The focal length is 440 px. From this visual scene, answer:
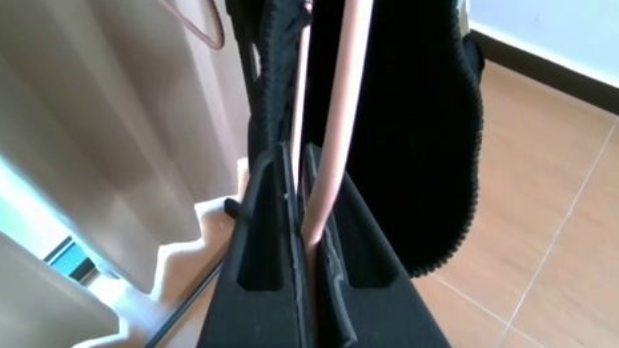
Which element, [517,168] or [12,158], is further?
[517,168]

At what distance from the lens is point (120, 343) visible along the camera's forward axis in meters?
1.080

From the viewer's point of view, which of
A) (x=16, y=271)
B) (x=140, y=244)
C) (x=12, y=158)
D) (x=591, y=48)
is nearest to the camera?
(x=12, y=158)

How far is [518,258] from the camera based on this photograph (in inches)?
47.24

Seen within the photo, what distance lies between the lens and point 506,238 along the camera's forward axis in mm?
1231

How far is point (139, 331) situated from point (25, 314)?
1.010 ft

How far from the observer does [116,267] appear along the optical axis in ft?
3.076

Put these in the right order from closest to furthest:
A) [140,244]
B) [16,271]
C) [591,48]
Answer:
1. [16,271]
2. [140,244]
3. [591,48]

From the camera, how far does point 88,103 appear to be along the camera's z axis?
720mm

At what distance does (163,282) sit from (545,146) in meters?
1.207

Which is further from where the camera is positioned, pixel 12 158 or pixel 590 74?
pixel 590 74

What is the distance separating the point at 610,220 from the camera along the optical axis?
125.3cm

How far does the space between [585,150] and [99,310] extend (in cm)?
144.3

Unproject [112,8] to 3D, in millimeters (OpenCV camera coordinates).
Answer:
(-323, -271, 679)

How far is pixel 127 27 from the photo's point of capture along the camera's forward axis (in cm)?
71.7

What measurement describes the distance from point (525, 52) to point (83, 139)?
4.458ft

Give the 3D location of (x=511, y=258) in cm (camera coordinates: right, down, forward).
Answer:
(53.0, 22.3, 120.0)

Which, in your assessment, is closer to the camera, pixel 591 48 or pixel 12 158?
pixel 12 158

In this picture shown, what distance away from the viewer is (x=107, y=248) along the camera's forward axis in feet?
2.870

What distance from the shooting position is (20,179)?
2.044ft

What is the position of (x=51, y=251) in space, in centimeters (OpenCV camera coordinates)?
(-70.6, 21.1, 111.0)

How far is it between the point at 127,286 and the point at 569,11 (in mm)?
1481

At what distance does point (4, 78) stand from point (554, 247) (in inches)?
51.20
